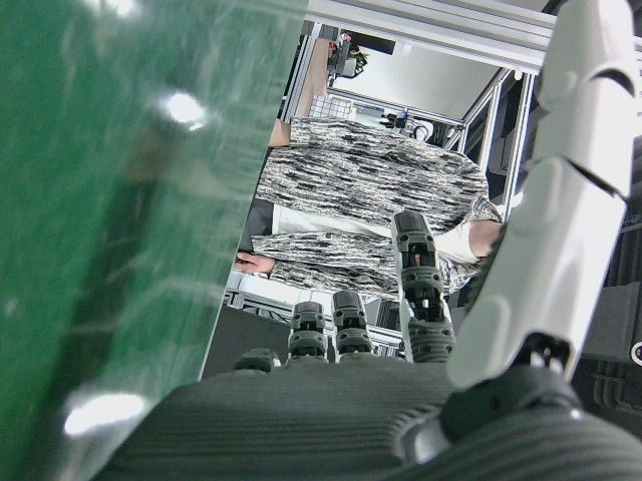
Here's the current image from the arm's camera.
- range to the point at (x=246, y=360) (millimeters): 202
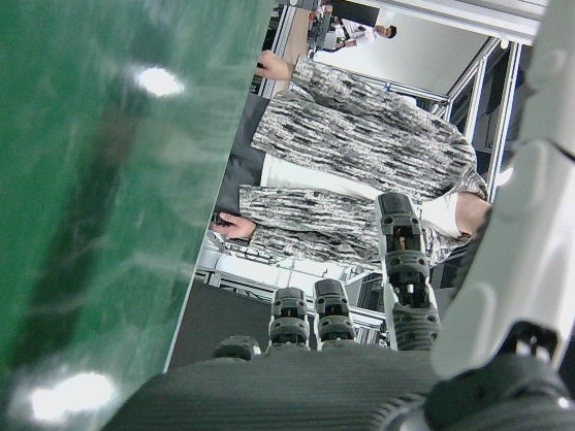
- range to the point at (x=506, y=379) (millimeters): 79
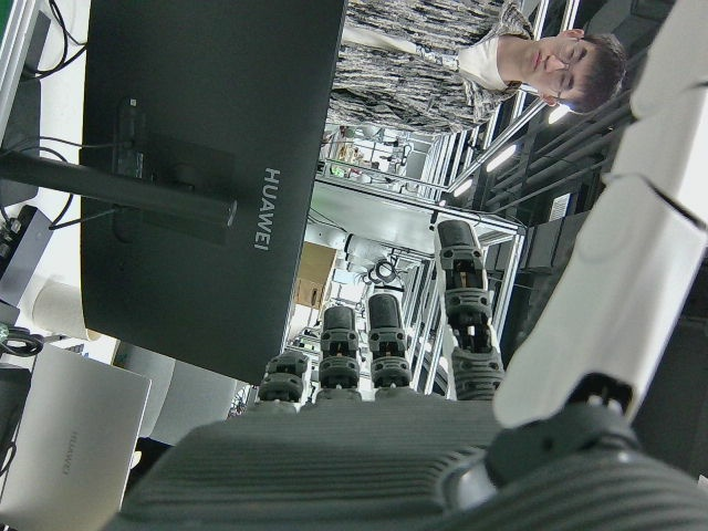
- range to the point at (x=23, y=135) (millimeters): 667
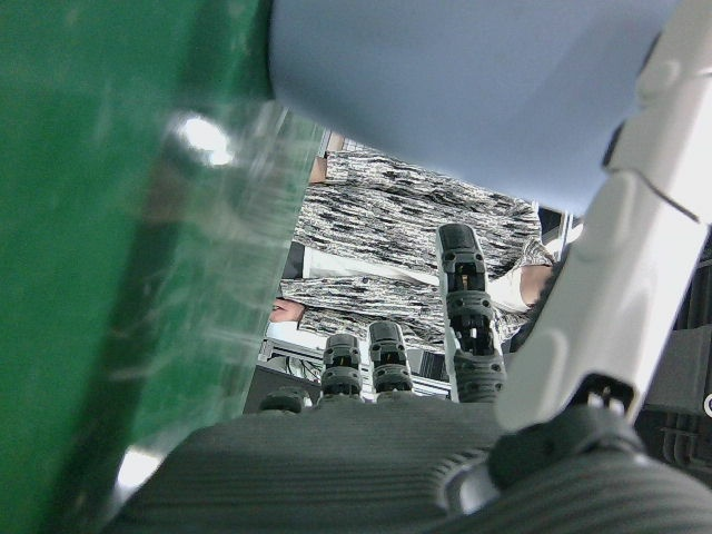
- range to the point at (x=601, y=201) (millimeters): 87
